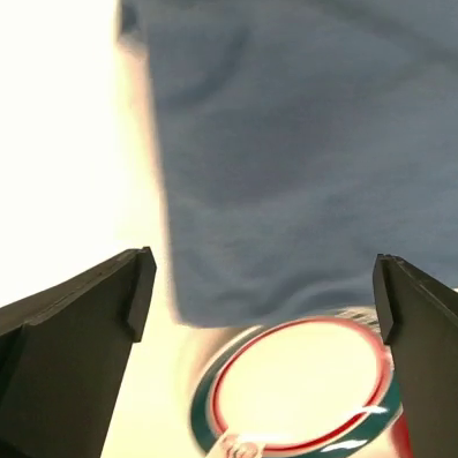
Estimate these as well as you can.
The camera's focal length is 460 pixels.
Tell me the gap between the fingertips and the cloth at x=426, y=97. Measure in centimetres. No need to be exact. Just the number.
20
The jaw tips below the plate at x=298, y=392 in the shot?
no
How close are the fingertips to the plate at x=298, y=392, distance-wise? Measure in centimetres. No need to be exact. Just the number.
30
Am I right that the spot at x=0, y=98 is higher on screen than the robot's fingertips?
yes
